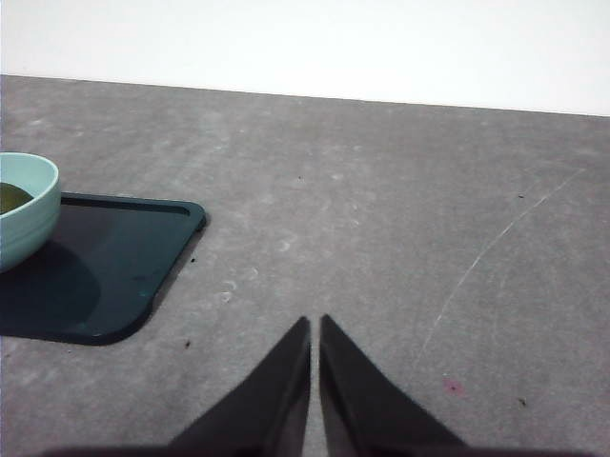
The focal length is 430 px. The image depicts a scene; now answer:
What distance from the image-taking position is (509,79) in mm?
636

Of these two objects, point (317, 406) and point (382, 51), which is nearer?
point (317, 406)

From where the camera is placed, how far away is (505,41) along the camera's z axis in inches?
24.03

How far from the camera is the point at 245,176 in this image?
45.6cm

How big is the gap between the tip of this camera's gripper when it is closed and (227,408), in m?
0.050

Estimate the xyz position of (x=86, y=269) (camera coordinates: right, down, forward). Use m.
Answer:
(-0.166, 0.031, 0.317)

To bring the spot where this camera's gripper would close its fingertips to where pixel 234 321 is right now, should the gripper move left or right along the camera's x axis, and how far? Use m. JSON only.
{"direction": "left", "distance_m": 0.052}

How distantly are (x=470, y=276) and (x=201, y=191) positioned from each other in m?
0.260

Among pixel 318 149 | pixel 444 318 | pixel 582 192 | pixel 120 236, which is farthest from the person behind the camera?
pixel 318 149

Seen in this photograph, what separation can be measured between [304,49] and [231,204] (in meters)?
0.355

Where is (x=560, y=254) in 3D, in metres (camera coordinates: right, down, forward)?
(0.203, 0.023, 0.354)

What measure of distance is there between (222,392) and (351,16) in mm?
559

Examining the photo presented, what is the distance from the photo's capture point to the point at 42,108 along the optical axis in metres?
0.617

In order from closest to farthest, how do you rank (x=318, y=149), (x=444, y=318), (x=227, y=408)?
(x=227, y=408), (x=444, y=318), (x=318, y=149)

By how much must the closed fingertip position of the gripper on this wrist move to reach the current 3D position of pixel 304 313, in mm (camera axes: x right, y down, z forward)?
(-6, 29, 167)

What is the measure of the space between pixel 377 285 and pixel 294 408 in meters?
0.231

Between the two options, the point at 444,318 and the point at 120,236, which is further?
the point at 120,236

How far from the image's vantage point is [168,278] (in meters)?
0.316

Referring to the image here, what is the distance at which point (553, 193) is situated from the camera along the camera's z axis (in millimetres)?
442

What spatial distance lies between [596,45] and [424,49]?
23.3cm

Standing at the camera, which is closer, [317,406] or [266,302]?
[317,406]

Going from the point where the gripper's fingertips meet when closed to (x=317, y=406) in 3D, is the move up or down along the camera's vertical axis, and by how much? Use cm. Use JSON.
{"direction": "down", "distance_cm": 6.7}

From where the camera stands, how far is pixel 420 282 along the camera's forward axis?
12.61 inches

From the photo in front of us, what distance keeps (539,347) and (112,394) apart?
0.833 feet

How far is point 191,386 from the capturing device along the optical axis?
0.241 m

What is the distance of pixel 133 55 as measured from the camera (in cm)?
69.4

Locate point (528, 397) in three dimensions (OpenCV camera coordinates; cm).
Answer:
(12.0, 9.5, 24.1)
